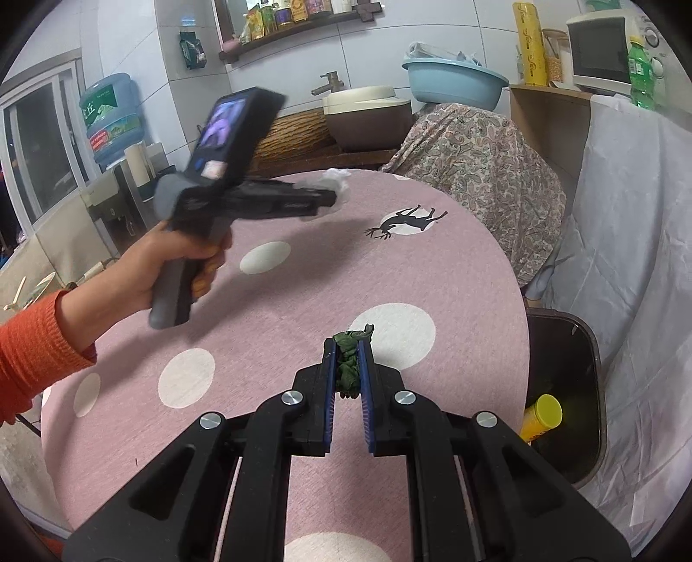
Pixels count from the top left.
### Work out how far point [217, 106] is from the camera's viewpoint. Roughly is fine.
~18 cm

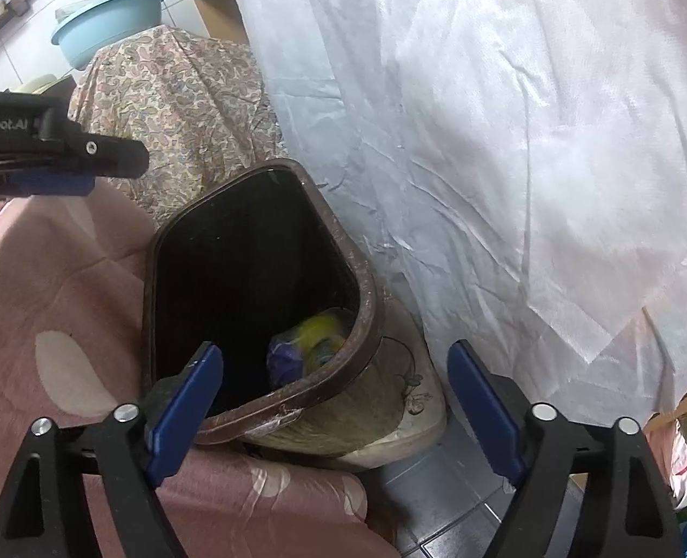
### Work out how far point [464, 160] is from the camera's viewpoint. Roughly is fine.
~18 cm

